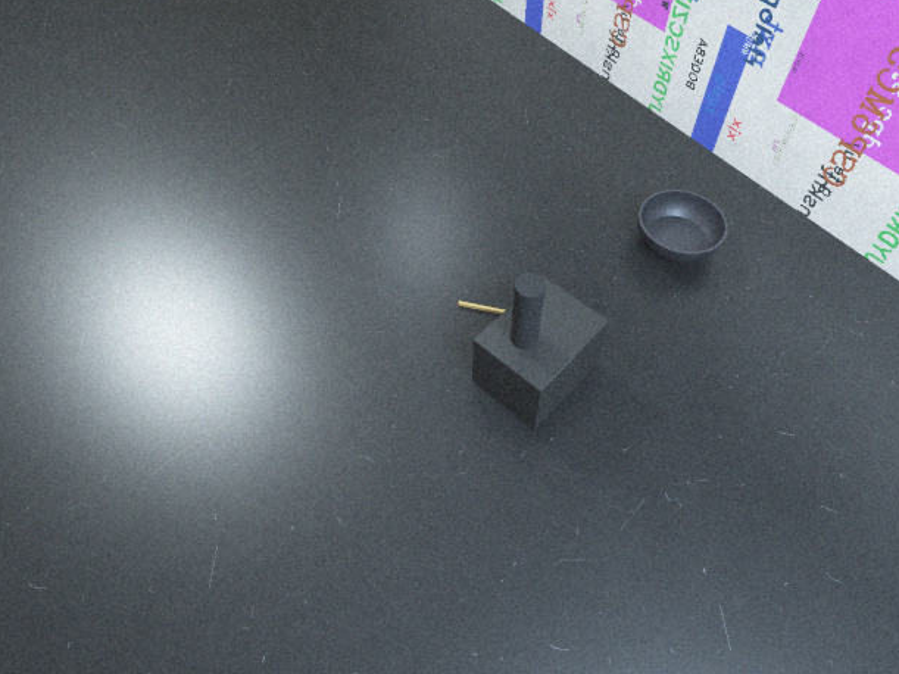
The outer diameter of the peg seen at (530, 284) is 2.3 centimeters.
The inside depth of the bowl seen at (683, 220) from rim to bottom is 2.6 centimeters.
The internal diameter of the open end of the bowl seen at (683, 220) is 8.4 centimeters.
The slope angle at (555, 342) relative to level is 0 degrees.
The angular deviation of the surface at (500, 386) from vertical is 0 degrees.
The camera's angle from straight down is 34 degrees.
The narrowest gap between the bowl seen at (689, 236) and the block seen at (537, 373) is 13.2 centimeters.
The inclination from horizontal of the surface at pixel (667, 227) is 0 degrees.
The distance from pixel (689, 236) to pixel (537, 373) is 27.3 centimeters.
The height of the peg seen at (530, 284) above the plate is 6.8 centimeters.
